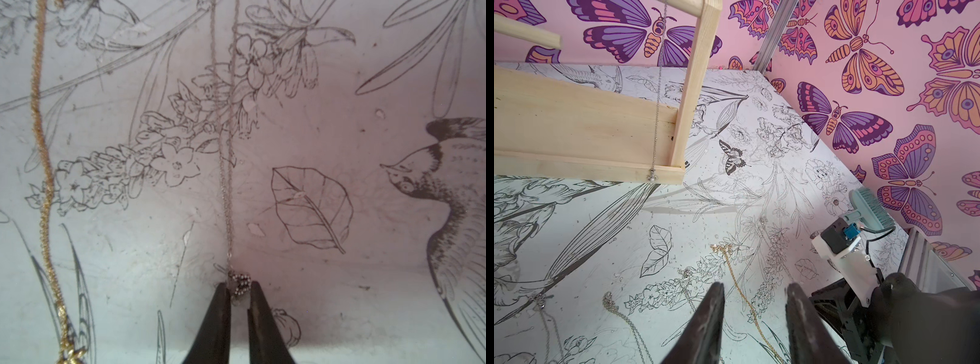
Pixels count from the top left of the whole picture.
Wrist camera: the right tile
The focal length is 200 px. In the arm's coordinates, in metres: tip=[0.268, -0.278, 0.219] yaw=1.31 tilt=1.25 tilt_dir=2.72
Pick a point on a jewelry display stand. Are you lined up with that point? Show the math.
Jewelry display stand: at (569, 120)
Spot straight below the gripper: (679, 343)
Gap right in the image: about -0.238 m
Gap up in the image: about 0.256 m
Image right, in the arm's axes = (cos(yaw), sin(yaw)) = (cos(1.31), sin(1.31)) = (0.258, 0.966)
Image up, in the arm's axes = (-sin(yaw), cos(yaw)) = (-0.966, 0.258)
Move = gap right * image right + gap up * image up = -0.238 * (0.258, 0.966) + 0.256 * (-0.966, 0.258) = (-0.309, -0.164) m
New position = tip + move = (0.268, -0.278) + (-0.309, -0.164) = (-0.041, -0.442) m
Length of the move = sqrt((-0.309)^2 + (-0.164)^2) = 0.350 m
Lined up (within 0.02 m)? 0.350 >= 0.02, so no
